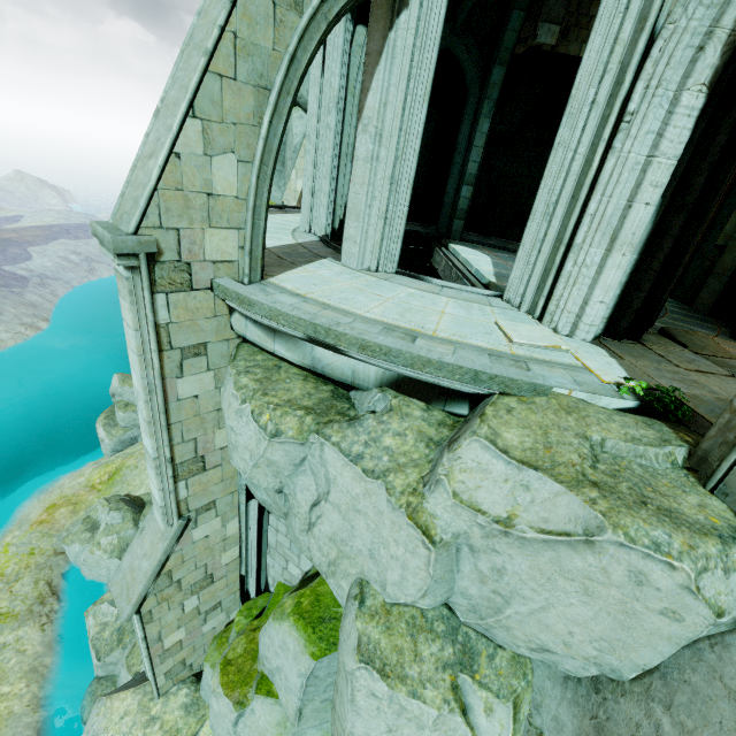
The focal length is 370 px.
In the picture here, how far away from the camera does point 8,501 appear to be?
726 inches

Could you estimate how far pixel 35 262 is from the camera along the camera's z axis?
4194 centimetres

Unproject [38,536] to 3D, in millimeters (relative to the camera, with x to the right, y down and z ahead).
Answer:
(-14647, 7490, 16359)

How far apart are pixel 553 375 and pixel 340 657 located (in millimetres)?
3675

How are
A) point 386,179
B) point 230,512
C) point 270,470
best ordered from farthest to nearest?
point 230,512 > point 386,179 > point 270,470

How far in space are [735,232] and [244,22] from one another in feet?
34.6

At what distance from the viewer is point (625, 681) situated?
2670 millimetres

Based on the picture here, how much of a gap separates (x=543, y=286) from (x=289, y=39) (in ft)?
16.1

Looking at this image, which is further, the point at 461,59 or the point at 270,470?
the point at 461,59

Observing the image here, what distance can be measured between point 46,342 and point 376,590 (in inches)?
1582

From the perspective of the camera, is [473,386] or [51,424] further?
[51,424]

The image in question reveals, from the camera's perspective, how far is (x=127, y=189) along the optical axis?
4.56 metres

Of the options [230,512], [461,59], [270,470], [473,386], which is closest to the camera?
[473,386]

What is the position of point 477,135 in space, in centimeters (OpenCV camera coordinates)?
(383, -812, 1283)

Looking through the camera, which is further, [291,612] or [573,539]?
[291,612]

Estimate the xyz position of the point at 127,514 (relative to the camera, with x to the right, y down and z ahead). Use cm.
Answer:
(-1029, 626, 1572)

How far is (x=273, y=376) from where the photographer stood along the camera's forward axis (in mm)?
4824

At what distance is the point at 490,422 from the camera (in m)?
3.42

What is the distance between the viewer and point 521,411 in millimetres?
3625

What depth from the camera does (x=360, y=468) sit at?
361 centimetres

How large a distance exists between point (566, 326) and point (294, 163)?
13.1 metres

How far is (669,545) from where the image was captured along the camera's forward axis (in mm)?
2271

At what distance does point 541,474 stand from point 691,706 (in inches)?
61.1
